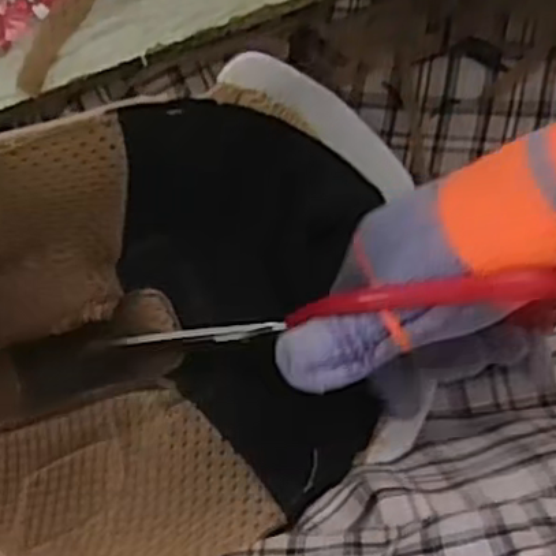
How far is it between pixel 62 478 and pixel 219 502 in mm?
64

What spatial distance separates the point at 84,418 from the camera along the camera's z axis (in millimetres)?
343

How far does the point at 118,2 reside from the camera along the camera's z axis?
1.102 ft

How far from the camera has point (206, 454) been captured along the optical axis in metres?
0.329

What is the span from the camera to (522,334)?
0.335 metres

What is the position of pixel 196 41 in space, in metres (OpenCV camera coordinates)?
(-0.033, -0.091, 0.343)

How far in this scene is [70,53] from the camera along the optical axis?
0.333 metres

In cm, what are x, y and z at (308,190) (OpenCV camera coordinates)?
(1.1, -3.6, 37.8)

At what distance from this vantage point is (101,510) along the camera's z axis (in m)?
0.320

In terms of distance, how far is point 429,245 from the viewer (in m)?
0.291

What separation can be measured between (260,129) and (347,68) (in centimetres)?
7.2

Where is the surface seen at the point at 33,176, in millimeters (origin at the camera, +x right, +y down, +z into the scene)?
(-81, -33, 284)

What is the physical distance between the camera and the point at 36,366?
35.7 centimetres

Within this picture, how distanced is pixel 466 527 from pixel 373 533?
0.036 metres

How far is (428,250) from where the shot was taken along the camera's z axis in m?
0.291
